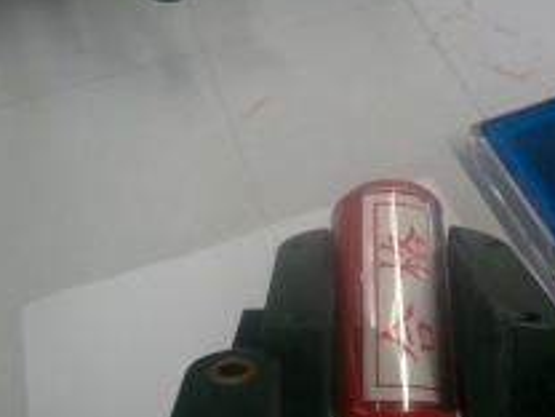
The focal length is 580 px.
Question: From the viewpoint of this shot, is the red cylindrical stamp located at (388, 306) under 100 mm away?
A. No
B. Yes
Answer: B. Yes

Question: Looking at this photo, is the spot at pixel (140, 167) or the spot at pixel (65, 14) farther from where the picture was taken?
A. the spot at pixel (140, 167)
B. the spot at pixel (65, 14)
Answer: B. the spot at pixel (65, 14)

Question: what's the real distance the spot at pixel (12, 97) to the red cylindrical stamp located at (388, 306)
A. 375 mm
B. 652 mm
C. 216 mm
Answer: C. 216 mm

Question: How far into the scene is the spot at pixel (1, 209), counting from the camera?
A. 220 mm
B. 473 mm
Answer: A. 220 mm

